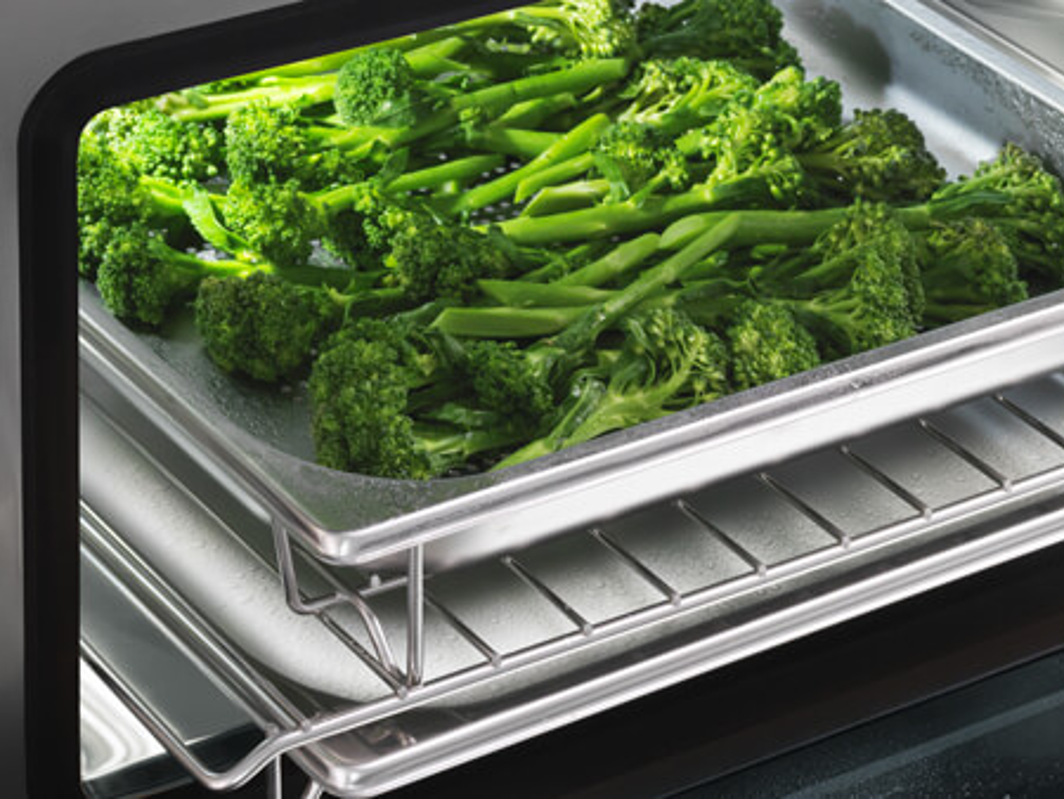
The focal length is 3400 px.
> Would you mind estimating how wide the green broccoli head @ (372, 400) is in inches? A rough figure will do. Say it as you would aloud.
two inches
